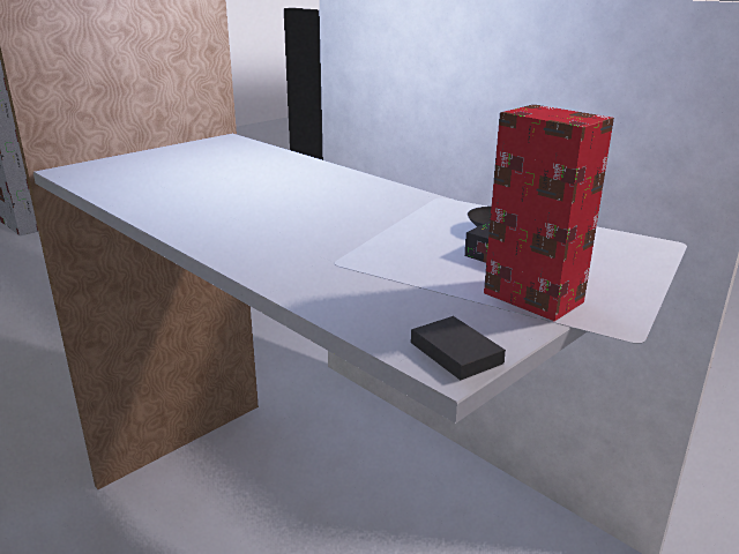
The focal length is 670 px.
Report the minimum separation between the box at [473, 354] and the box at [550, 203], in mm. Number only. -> 111
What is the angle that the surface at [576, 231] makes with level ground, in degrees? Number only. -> 90
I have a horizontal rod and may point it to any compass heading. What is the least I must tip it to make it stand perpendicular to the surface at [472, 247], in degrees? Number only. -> 0
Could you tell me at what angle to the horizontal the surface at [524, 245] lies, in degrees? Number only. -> 90
